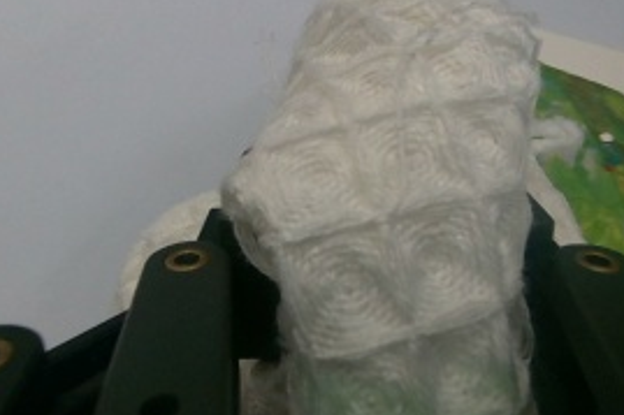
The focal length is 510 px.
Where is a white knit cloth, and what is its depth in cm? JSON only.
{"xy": [376, 207], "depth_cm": 7.3}
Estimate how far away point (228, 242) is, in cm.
8.7
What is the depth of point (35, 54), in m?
0.284
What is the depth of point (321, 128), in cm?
8.0
